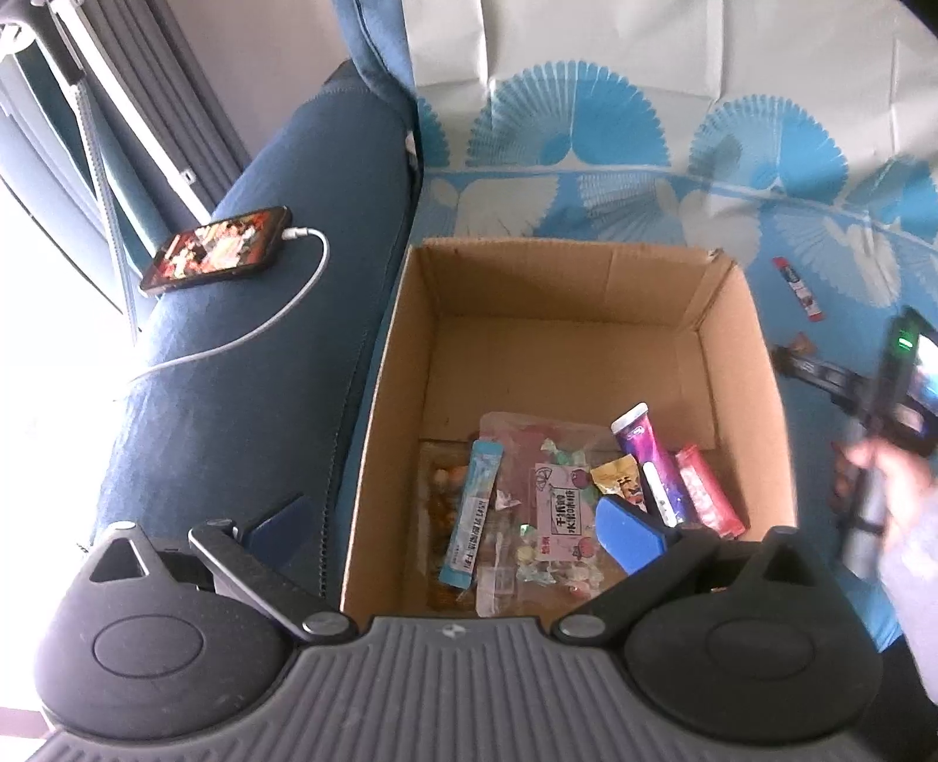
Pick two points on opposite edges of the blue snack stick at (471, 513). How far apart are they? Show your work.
Real span ≈ 11.0 cm
Edges: (453, 585), (490, 441)
Apparent span = √((490 - 453)² + (585 - 441)²) = 149 px
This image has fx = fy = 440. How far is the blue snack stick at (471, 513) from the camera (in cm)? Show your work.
Distance = focal length × real span / apparent span = 440 × 11.0 / 149 = 32.5 cm
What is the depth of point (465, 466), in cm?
33.8
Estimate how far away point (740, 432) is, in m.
0.30
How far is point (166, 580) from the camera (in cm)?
5.9
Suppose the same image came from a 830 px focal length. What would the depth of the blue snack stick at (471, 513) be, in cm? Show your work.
Distance = focal length × real span / apparent span = 830 × 11.0 / 149 = 61.3 cm
